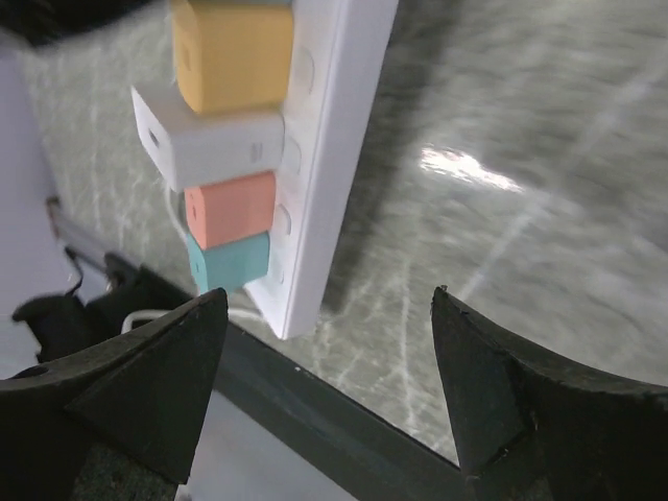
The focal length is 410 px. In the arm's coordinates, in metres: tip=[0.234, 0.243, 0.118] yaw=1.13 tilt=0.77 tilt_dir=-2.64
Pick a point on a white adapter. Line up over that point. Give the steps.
White adapter: pixel (195, 150)
Spot straight below the gripper: (454, 215)
Error right in the picture: about -0.070 m
Error up in the picture: about 0.045 m
Picture right, in the arm's axes = (cos(yaw), sin(yaw)) = (cos(1.13), sin(1.13)) = (0.427, 0.904)
Picture up, in the arm's axes = (-sin(yaw), cos(yaw)) = (-0.904, 0.427)
Move = error right * picture right + error up * picture up = -0.070 * (0.427, 0.904) + 0.045 * (-0.904, 0.427) = (-0.071, -0.044) m
Goal = tip + move = (0.234, 0.243) + (-0.071, -0.044) = (0.163, 0.199) m
Length of the move = sqrt((-0.071)^2 + (-0.044)^2) = 0.084 m
Lined up to begin with (within 0.02 m)? 0.084 >= 0.02, so no
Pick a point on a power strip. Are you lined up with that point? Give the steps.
Power strip: pixel (341, 36)
Spot straight below the gripper: (454, 215)
Error right in the picture: about -0.023 m
Error up in the picture: about 0.086 m
Picture right, in the arm's axes = (cos(yaw), sin(yaw)) = (cos(1.13), sin(1.13)) = (0.427, 0.904)
Picture up, in the arm's axes = (-sin(yaw), cos(yaw)) = (-0.904, 0.427)
Move = error right * picture right + error up * picture up = -0.023 * (0.427, 0.904) + 0.086 * (-0.904, 0.427) = (-0.088, 0.016) m
Goal = tip + move = (0.234, 0.243) + (-0.088, 0.016) = (0.146, 0.259) m
Length of the move = sqrt((-0.088)^2 + 0.016^2) = 0.089 m
Lined up (within 0.02 m)? 0.089 >= 0.02, so no
